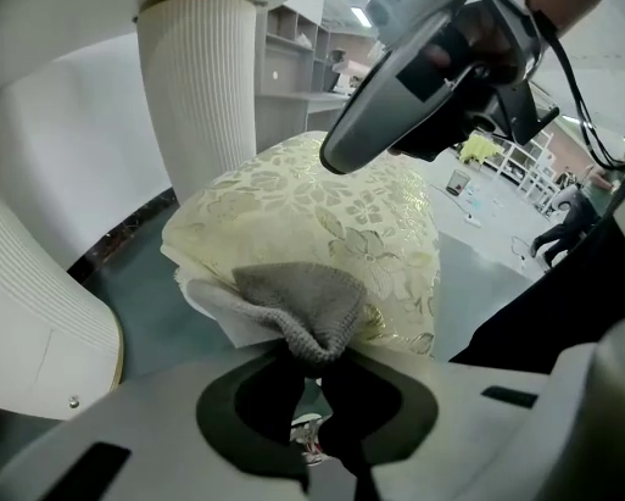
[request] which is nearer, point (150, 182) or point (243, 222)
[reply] point (243, 222)
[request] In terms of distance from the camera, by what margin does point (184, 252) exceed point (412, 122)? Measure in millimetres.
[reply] 62 millimetres
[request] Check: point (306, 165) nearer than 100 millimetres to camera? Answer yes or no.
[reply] no
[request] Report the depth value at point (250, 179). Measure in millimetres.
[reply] 178 millimetres
